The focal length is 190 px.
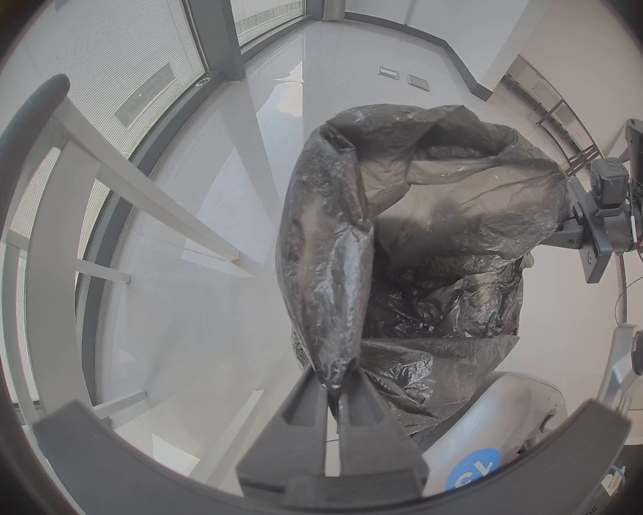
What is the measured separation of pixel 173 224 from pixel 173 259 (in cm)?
27.8

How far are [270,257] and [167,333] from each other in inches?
13.39

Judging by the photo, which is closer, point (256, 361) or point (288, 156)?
point (256, 361)

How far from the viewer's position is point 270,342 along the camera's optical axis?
1.277 feet

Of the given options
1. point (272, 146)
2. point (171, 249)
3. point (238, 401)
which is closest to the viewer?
point (238, 401)

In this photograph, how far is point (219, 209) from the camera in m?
0.457

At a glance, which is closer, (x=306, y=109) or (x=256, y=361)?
(x=256, y=361)

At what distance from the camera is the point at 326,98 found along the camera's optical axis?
588 millimetres

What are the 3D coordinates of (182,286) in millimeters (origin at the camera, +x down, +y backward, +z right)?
(74, -406, -353)

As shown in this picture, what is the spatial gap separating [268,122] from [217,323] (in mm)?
639

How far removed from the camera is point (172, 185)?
18.49 inches

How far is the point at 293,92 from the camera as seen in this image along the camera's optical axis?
592 millimetres

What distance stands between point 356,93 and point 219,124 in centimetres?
56.1

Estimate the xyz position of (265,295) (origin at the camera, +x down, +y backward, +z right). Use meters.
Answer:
(0.087, -0.414, -0.128)

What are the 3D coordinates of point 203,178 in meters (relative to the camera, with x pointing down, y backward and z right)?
(-0.236, -0.479, -0.355)

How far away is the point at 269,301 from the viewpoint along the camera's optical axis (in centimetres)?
41.0

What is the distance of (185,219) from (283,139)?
0.437 metres

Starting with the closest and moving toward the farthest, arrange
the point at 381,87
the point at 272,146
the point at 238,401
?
1. the point at 238,401
2. the point at 272,146
3. the point at 381,87

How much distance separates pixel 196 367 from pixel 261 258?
318 millimetres

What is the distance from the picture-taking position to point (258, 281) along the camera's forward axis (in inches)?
16.54

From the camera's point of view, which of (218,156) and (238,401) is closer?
(238,401)

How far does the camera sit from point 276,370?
374mm

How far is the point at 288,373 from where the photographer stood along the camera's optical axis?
0.374 m
